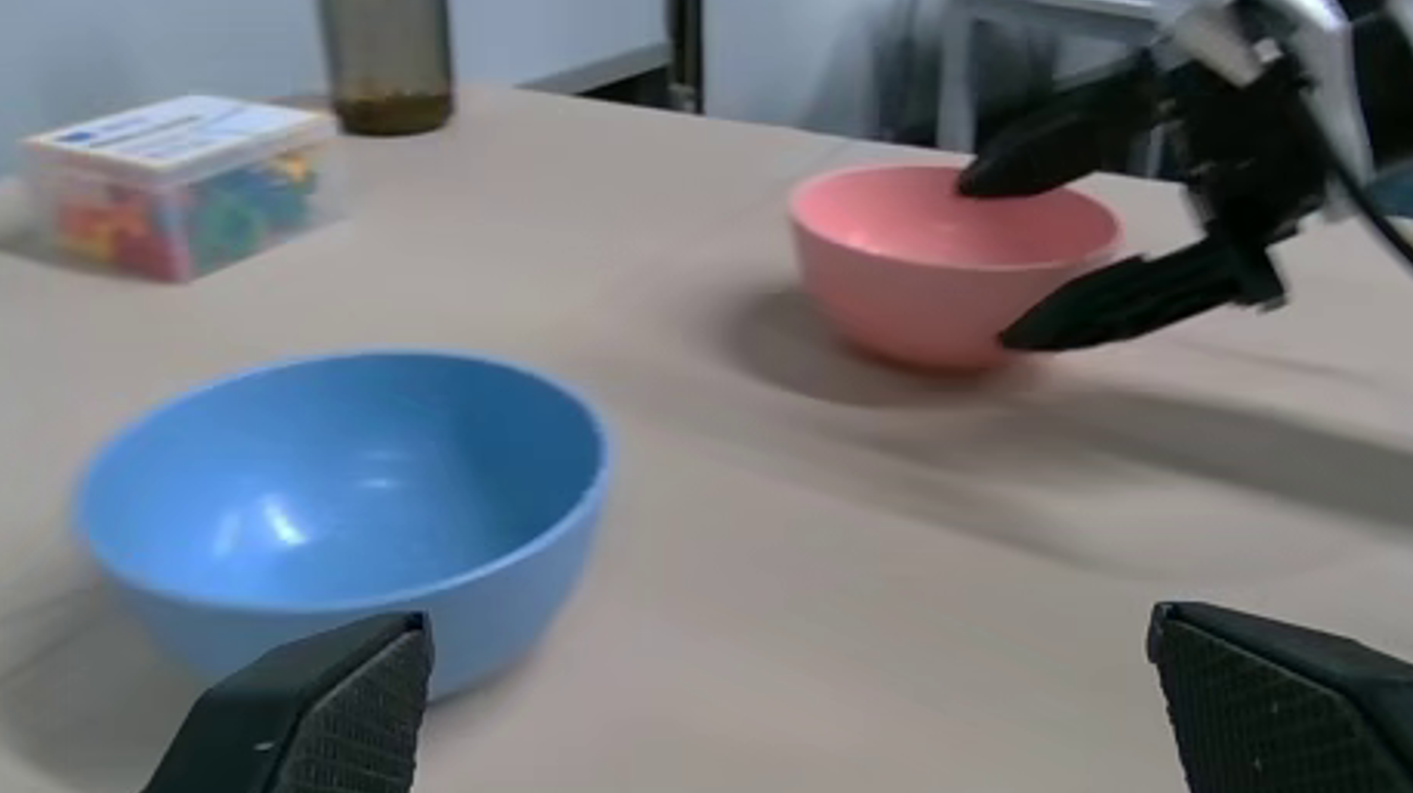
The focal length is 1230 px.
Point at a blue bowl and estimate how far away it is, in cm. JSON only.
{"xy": [350, 507], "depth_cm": 37.3}
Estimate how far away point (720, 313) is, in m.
0.54
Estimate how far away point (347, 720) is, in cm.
8.3
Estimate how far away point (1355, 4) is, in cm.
38.3
